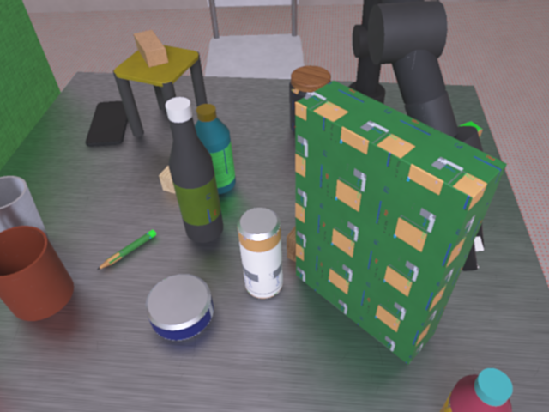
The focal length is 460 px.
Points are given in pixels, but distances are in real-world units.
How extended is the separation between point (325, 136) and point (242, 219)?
0.552 ft

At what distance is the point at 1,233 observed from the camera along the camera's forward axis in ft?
2.01

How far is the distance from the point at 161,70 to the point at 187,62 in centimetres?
5.0

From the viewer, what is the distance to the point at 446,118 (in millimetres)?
486

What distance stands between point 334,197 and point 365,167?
0.07 m

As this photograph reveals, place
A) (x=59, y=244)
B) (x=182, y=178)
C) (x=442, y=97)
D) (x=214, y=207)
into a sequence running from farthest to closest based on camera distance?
(x=59, y=244) > (x=214, y=207) > (x=182, y=178) > (x=442, y=97)

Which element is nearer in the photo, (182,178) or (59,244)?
(182,178)

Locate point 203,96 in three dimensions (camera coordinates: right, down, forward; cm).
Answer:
(-13.9, -21.5, 91.2)

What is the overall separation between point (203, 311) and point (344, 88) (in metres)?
0.33

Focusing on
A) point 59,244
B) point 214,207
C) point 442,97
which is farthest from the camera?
point 59,244

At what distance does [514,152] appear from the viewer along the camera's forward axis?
229.5 cm

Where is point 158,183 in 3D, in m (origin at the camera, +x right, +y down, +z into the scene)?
(-0.203, -0.040, 0.816)

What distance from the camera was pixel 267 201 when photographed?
77.6 centimetres

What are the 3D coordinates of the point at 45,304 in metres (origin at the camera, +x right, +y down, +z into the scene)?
(-0.301, 0.129, 0.620)

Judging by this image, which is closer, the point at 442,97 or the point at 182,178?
the point at 442,97

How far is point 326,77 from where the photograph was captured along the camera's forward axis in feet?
2.71

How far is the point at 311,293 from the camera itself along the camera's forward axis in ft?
2.12

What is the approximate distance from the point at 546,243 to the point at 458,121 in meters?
1.28

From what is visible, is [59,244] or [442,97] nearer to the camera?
[442,97]

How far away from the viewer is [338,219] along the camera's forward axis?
0.51 m

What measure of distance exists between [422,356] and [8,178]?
62.0 centimetres

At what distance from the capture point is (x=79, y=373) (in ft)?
1.90

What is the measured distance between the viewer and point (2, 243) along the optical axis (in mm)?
622
